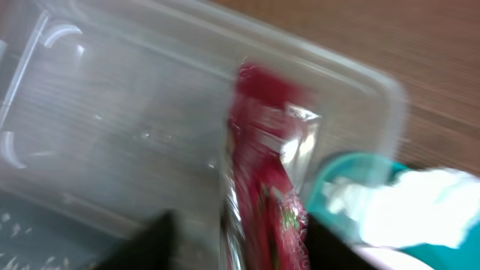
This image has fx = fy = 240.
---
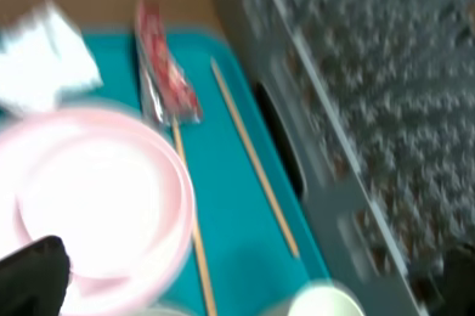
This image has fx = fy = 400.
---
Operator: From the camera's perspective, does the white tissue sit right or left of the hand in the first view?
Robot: right
